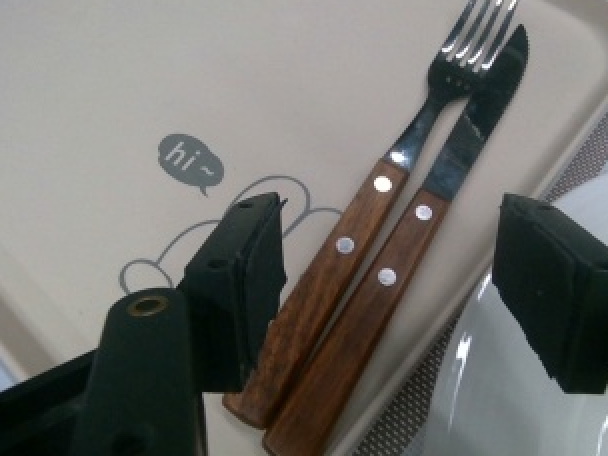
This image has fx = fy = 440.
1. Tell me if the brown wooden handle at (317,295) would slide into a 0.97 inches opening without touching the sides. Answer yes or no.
yes
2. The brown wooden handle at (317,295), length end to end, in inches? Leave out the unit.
3.8
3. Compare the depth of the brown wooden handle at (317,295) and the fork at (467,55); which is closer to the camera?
brown wooden handle
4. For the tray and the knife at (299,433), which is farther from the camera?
tray
